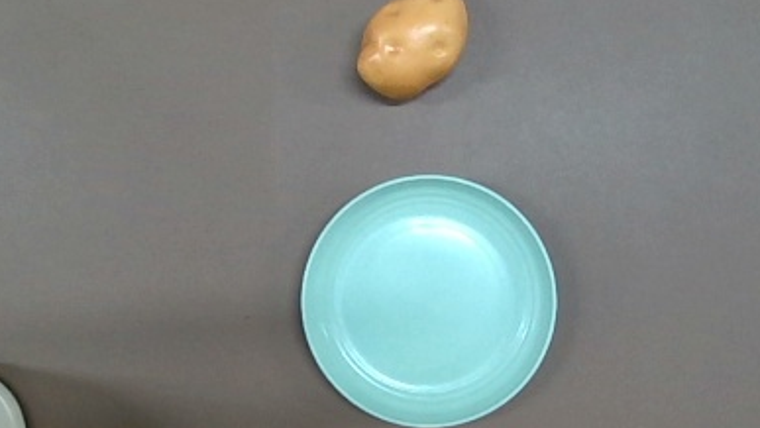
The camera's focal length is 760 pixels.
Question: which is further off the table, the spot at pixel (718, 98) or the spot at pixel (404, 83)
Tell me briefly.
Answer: The spot at pixel (404, 83) is higher.

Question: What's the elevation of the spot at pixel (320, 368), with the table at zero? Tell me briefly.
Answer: It's 2.4 cm up.

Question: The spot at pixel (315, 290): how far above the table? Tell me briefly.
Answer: Its height is 2.0 cm.

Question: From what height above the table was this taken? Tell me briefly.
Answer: The camera is at 60.7 cm.

